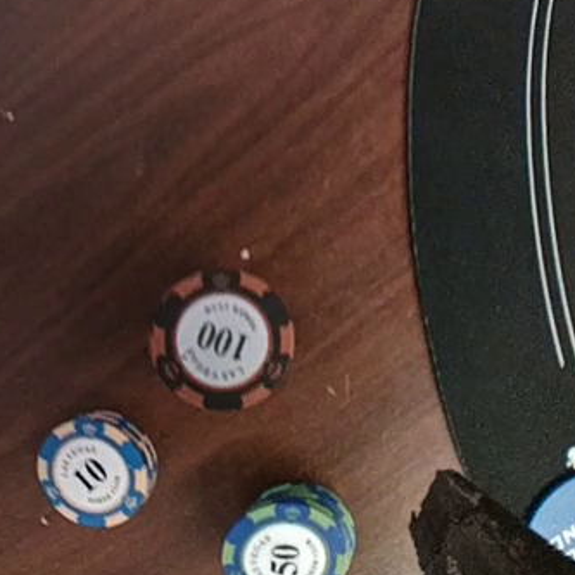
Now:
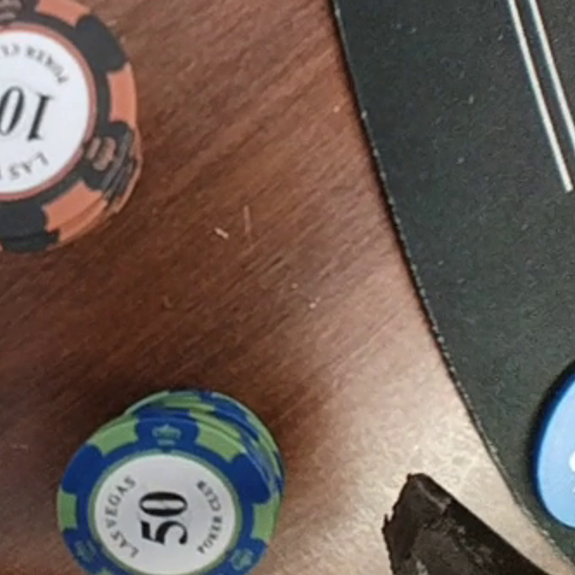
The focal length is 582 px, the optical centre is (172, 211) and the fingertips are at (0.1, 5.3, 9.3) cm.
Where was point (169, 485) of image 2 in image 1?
[290, 541]
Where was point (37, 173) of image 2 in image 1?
[237, 378]
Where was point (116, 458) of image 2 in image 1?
[261, 525]
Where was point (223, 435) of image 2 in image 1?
[324, 515]
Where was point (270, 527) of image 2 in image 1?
[345, 569]
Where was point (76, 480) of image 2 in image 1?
[236, 537]
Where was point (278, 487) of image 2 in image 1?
[353, 546]
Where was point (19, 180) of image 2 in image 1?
[227, 380]
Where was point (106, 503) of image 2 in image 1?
[252, 550]
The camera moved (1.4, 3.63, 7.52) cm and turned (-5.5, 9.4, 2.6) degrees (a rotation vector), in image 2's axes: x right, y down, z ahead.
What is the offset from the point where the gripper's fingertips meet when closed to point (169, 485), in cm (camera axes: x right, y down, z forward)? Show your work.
Same point in image 1: (290, 541)
Lens distortion: too large to triangulate
Depth ≈ 9.5 cm
Right of the camera ≈ -0.1 cm
Down from the camera ≈ 4.8 cm
From the fingertips = (right, down, depth) - fingertips = (-0.1, 4.8, 9.5) - (0.1, 5.3, 9.3) = (-0.2, -0.5, 0.2) cm
If I closed now, would that point be between the fingertips? yes
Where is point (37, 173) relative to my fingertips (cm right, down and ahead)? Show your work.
Same point in image 1: (237, 378)
Lens distortion: small
Without the rotation = (237, 378) rotated by (5.5, -9.4, -2.6) degrees = (147, 317)
Disparity in y = 317 - 173 = 144 px
Pixels from centre = 317 - 211 = 106 px
Depth = (focal length × move down - pixels from centre × move ahead) / disparity = (582 × 3.63 - 106 × 7.52) / 144 = (2112.66 - 797.12) / 144 = 1315.54 / 144 = 9.1 cm
Right of the camera = (x - centre x) × depth / focal length = (37 - 172) × 9.1 / 582 = -2.1 cm
Down from the camera = (y - centre y) × depth / focal length = (173 - 211) × 9.1 / 582 = -0.6 cm
From the fingertips = (right, down, depth) - fingertips = (-2.1, -0.6, 9.1) - (0.1, 5.3, 9.3) = (-2.2, -5.9, -0.2) cm
If I closed now, would that point be between the fingertips? no
